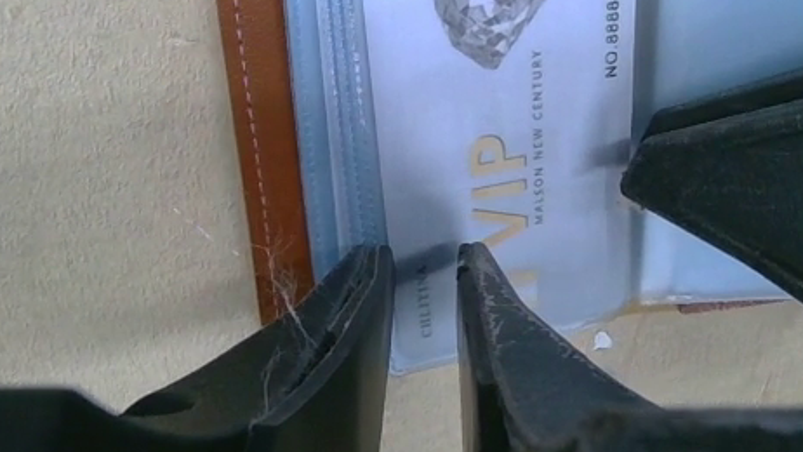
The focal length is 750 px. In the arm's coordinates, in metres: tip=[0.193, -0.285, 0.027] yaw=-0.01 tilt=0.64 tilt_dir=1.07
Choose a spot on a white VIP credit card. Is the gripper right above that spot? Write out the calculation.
White VIP credit card: pixel (497, 108)
Going straight down, the gripper lands at: (416, 251)
Offset right in the image ≈ 0.017 m
Offset up in the image ≈ 0.029 m
Image right, in the arm's axes = (cos(yaw), sin(yaw)) = (cos(-0.01), sin(-0.01)) = (1.000, -0.010)
Image up, in the arm's axes = (-sin(yaw), cos(yaw)) = (0.010, 1.000)
Move = offset right × image right + offset up × image up = 0.017 × (1.000, -0.010) + 0.029 × (0.010, 1.000) = (0.017, 0.029) m
Goal = tip + move = (0.193, -0.285) + (0.017, 0.029) = (0.210, -0.256) m
Length of the move = √(0.017² + 0.029²) = 0.034 m
Lined up (within 0.02 m)? 0.034 ≥ 0.02, so no
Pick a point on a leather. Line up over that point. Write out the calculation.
Leather: pixel (240, 56)
Going straight down, the gripper lands at: (416, 251)
Offset right in the image ≈ -0.031 m
Offset up in the image ≈ 0.040 m
Image right, in the arm's axes = (cos(yaw), sin(yaw)) = (cos(-0.01), sin(-0.01)) = (1.000, -0.010)
Image up, in the arm's axes = (-sin(yaw), cos(yaw)) = (0.010, 1.000)
Move = offset right × image right + offset up × image up = -0.031 × (1.000, -0.010) + 0.040 × (0.010, 1.000) = (-0.031, 0.040) m
Goal = tip + move = (0.193, -0.285) + (-0.031, 0.040) = (0.162, -0.245) m
Length of the move = √((-0.031)² + 0.040²) = 0.051 m
Lined up to begin with (within 0.02 m)? 0.051 ≥ 0.02, so no
